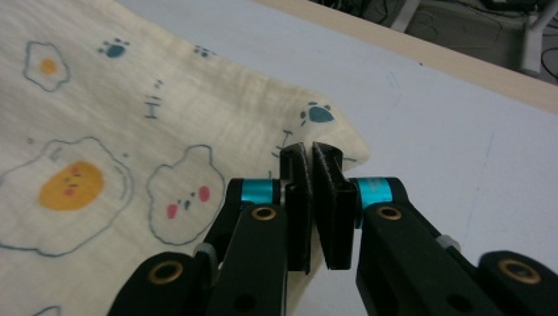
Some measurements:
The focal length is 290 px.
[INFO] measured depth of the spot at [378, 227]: 0.065 m
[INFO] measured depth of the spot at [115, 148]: 0.174 m
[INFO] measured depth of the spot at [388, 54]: 0.260 m
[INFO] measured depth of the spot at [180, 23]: 0.284 m
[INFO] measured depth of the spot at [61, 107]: 0.184 m
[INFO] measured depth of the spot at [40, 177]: 0.167 m
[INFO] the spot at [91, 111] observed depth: 0.182 m
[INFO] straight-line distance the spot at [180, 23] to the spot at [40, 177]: 0.192 m
